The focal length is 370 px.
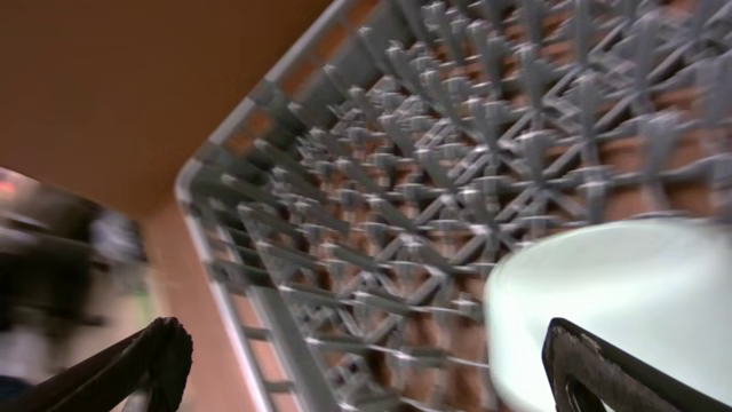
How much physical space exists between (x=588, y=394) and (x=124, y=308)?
2487 millimetres

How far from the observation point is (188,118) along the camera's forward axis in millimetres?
575

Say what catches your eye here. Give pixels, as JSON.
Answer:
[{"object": "mint green bowl", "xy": [618, 309]}]

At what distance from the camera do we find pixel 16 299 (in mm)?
2009

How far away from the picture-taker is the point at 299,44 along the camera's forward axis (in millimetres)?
405

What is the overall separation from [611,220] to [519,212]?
0.065 metres

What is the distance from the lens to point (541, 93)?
1.037ft

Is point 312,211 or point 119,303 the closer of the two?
point 312,211

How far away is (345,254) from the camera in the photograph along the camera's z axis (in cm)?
31.4

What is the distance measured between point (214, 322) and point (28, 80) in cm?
37.8

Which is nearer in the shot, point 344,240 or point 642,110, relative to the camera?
point 642,110

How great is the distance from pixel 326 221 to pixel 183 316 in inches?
11.21

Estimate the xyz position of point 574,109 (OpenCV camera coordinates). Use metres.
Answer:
(0.175, -0.082, 0.310)

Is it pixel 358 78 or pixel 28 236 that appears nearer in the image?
pixel 358 78

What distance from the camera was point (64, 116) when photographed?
19.49 inches

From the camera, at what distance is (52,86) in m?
0.471

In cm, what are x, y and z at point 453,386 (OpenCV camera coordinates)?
(7.0, 14.4, 29.6)

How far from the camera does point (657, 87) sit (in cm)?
28.4
